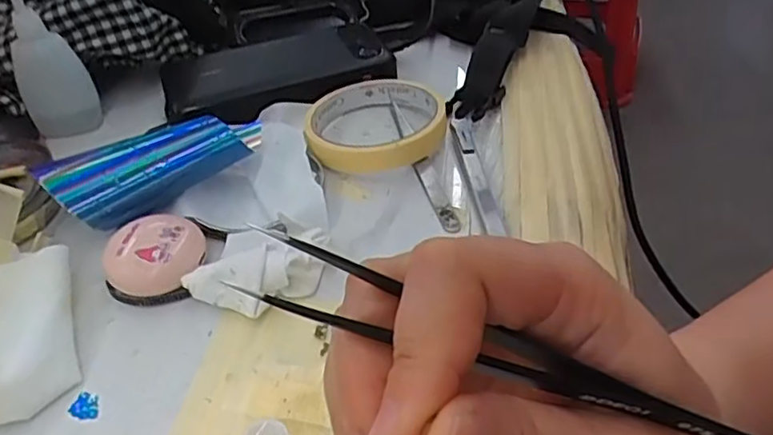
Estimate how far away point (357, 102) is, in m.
0.391
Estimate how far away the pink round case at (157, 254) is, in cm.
32.1
